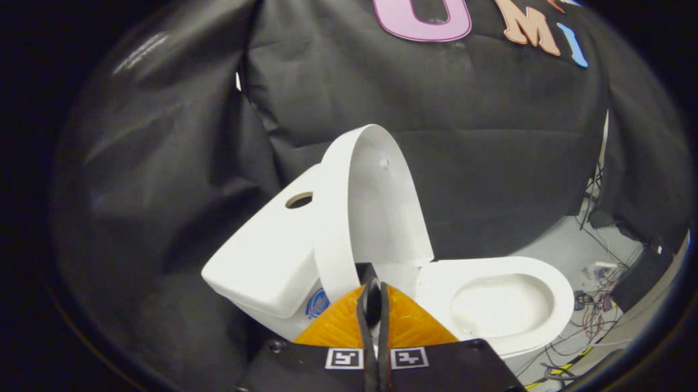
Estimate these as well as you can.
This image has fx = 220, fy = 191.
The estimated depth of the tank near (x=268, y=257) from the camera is 0.19 m.
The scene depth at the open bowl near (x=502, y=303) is 0.40 m.
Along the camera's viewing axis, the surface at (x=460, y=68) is 0.44 m out.
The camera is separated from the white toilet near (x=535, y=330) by 0.23 m.
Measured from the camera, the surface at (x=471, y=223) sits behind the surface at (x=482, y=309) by 0.30 m.
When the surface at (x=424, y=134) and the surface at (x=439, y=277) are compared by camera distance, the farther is the surface at (x=424, y=134).
